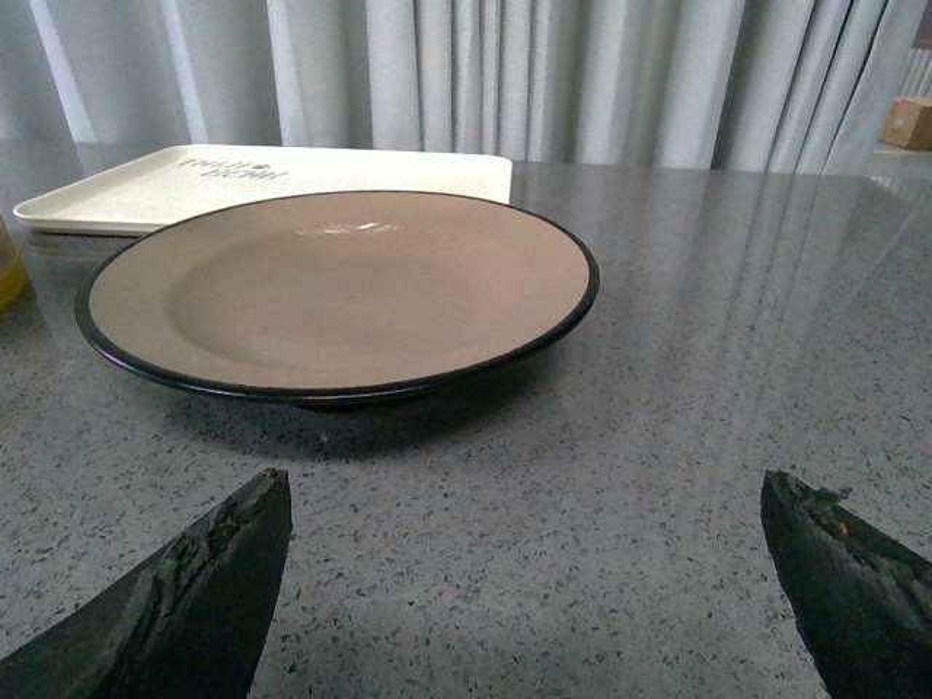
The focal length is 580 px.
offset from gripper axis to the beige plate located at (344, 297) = Left by 7.2 centimetres; down by 5.4 centimetres
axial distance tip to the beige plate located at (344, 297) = 19.9 centimetres
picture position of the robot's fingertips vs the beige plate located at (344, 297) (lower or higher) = Lower
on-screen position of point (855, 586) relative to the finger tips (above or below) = Below
